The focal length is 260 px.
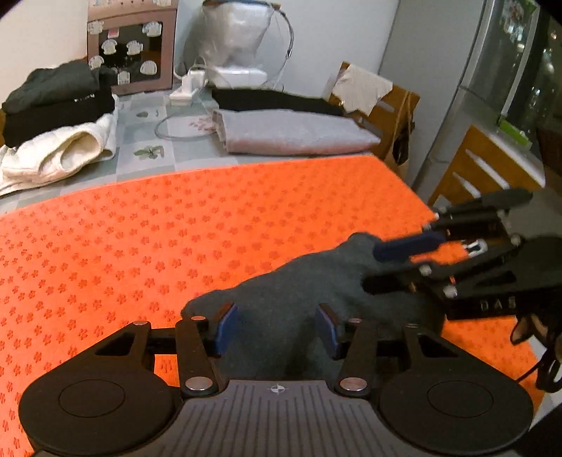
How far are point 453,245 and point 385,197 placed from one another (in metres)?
0.14

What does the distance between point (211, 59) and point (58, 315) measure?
0.73m

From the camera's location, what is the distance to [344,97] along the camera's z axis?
3.332 feet

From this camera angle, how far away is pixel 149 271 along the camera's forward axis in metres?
0.24

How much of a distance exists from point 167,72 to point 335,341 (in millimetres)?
824

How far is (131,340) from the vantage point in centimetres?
8.1

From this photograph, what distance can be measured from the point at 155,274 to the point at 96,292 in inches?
2.58

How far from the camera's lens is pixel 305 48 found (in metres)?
0.92

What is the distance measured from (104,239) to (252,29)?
0.61m

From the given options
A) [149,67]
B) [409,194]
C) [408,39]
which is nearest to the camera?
[409,194]

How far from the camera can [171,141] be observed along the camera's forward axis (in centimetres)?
42.4

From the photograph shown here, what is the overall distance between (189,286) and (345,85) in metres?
1.13

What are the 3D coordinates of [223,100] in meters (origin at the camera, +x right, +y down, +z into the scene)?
(-0.114, -0.305, 0.484)

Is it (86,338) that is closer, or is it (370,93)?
(86,338)

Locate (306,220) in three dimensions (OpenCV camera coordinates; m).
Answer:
(0.035, -0.031, 0.332)

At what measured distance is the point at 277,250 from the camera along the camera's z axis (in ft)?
0.95

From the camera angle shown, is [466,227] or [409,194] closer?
[466,227]

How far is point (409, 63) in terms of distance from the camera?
3.009ft

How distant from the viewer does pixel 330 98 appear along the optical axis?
1.06 meters

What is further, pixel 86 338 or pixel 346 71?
pixel 346 71

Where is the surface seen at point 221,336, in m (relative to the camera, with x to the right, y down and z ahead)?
(-0.022, 0.036, 0.097)

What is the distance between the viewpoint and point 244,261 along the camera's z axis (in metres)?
0.27

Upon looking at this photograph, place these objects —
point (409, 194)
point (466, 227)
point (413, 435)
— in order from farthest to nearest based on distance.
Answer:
point (409, 194) → point (466, 227) → point (413, 435)
